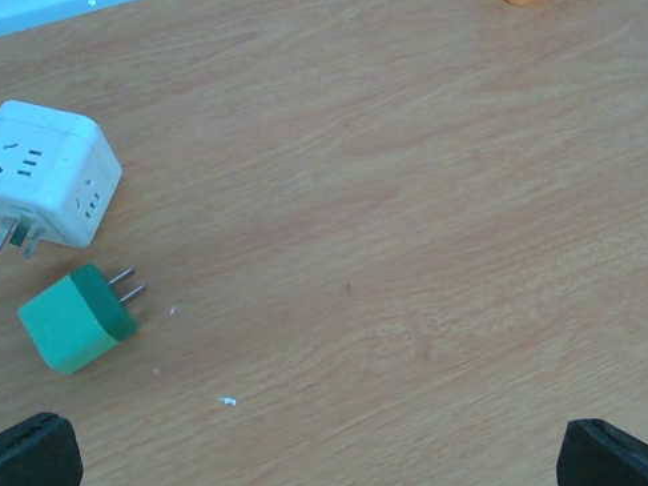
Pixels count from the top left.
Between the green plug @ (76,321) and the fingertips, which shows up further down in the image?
The fingertips

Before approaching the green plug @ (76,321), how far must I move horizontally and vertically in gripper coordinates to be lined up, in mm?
125mm left, 70mm down

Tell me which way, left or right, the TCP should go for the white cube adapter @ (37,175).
Left

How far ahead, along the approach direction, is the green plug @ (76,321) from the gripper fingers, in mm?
150mm

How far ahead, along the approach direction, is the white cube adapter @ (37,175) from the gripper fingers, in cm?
18.1cm

